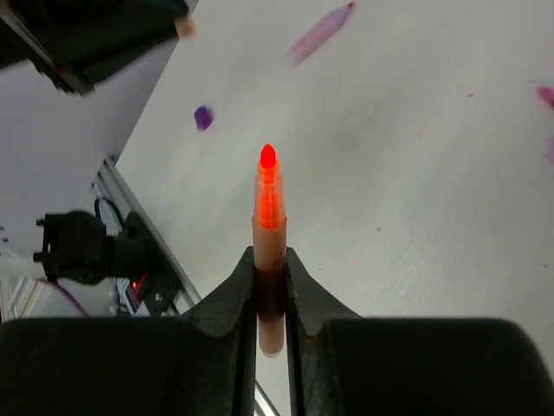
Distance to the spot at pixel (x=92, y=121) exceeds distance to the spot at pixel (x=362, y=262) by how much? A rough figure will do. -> around 36 centimeters
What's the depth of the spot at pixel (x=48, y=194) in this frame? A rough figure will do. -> around 70 centimeters
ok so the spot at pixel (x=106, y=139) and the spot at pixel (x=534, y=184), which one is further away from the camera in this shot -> the spot at pixel (x=106, y=139)
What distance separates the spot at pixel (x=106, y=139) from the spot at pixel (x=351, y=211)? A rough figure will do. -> around 59 centimeters
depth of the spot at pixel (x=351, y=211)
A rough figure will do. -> around 33 centimeters
